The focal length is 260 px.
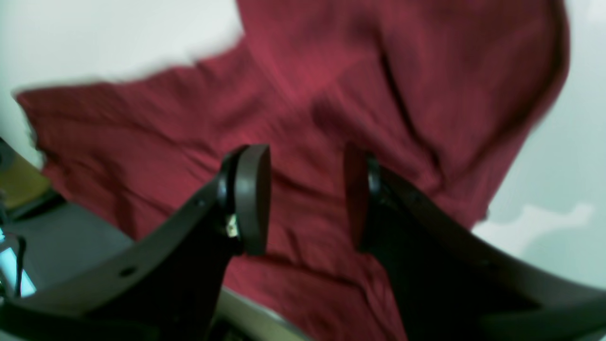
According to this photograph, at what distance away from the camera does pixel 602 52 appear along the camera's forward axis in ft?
0.290

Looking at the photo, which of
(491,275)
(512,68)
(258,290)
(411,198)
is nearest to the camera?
(491,275)

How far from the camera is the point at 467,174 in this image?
0.127m

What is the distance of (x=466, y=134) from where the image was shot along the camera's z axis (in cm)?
12.2

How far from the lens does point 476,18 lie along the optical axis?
10.7cm

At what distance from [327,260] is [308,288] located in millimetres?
38

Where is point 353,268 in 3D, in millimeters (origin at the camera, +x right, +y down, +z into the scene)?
(38, 74, 198)

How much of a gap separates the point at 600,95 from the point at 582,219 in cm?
5.2

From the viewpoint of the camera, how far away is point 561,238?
0.380ft

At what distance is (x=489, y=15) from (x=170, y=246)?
5.55 inches

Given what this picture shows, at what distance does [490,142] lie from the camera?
11.8 cm

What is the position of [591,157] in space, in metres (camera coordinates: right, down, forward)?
(0.113, -0.005, 0.100)

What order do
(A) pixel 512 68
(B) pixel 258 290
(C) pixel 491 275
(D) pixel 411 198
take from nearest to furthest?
1. (C) pixel 491 275
2. (D) pixel 411 198
3. (A) pixel 512 68
4. (B) pixel 258 290

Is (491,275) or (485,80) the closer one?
(491,275)

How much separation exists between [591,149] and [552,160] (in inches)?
0.47

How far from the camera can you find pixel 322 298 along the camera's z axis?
0.220 meters

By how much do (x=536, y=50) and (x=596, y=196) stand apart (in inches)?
2.53

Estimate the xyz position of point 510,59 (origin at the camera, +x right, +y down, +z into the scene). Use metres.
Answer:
(0.085, -0.046, 0.106)

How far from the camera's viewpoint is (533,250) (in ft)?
0.404

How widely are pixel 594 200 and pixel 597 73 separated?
0.051 meters

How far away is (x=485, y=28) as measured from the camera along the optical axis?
107 mm

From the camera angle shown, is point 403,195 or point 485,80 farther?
point 485,80

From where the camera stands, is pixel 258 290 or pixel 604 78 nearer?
pixel 604 78
